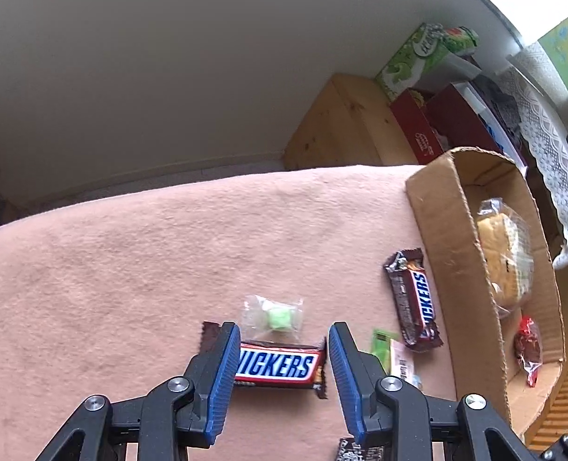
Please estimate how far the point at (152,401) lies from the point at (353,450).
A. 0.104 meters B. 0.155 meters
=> B.
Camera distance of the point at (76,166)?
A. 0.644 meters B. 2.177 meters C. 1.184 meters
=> A.
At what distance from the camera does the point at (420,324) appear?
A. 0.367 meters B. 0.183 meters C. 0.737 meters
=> B.
